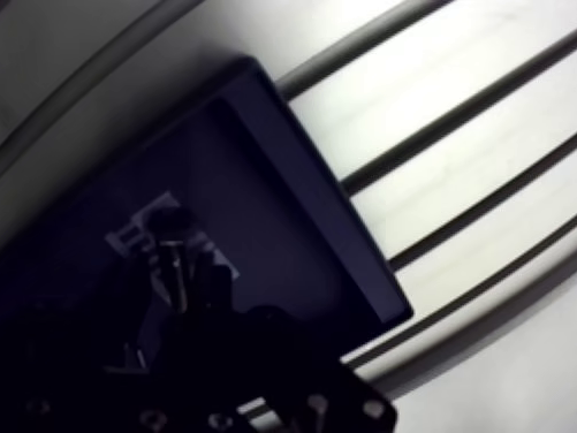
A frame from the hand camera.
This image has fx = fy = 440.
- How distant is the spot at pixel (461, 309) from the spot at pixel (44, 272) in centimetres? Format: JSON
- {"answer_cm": 21.9}
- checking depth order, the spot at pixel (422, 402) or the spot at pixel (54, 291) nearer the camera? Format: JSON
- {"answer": "spot at pixel (54, 291)"}
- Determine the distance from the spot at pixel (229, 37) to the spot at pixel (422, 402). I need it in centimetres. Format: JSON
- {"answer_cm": 23.1}
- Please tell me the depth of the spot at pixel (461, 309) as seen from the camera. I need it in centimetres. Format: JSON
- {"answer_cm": 23.4}
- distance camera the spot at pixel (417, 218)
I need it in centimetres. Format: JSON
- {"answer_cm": 19.9}
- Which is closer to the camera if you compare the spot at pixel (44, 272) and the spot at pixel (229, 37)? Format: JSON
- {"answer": "spot at pixel (229, 37)"}
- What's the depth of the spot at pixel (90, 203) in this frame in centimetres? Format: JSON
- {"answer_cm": 16.6}
